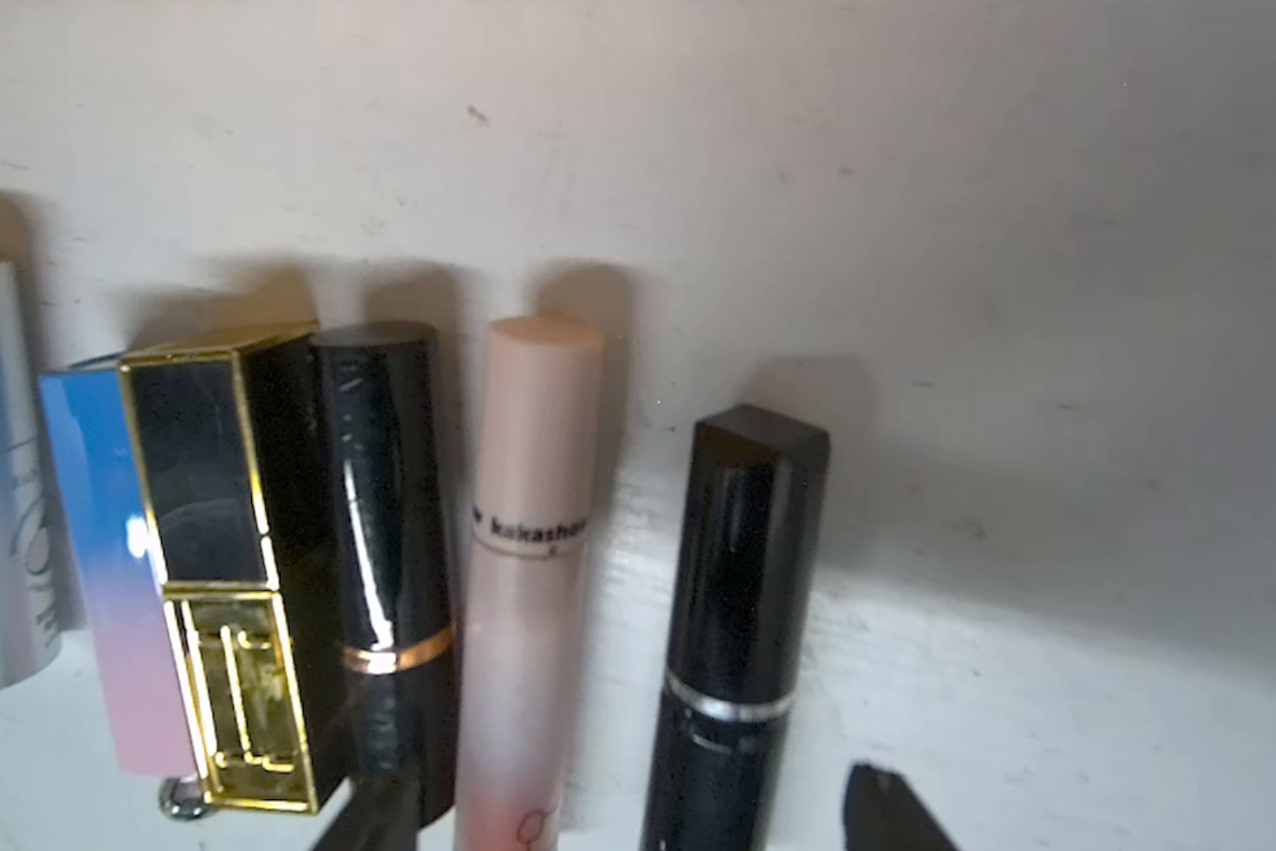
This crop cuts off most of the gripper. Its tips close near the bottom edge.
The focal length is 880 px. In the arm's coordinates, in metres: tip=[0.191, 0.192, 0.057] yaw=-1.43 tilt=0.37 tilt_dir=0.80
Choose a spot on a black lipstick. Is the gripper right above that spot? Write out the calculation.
Black lipstick: at (733, 669)
Spot straight below the gripper: (676, 647)
Offset right in the picture ≈ 0.009 m
Offset up in the picture ≈ -0.002 m
Picture right, in the arm's axes = (cos(yaw), sin(yaw)) = (cos(-1.43), sin(-1.43)) = (0.140, -0.990)
Picture up, in the arm's axes = (-sin(yaw), cos(yaw)) = (0.990, 0.140)
Move = offset right * picture right + offset up * picture up = 0.009 * (0.140, -0.990) + (-0.002) * (0.990, 0.140) = (-0.001, -0.009) m
Goal = tip + move = (0.191, 0.192) + (-0.001, -0.009) = (0.190, 0.183) m
Distance to move = sqrt((-0.001)^2 + (-0.009)^2) = 0.009 m
Lined up (within 0.02 m)? 0.009 < 0.02, so yes
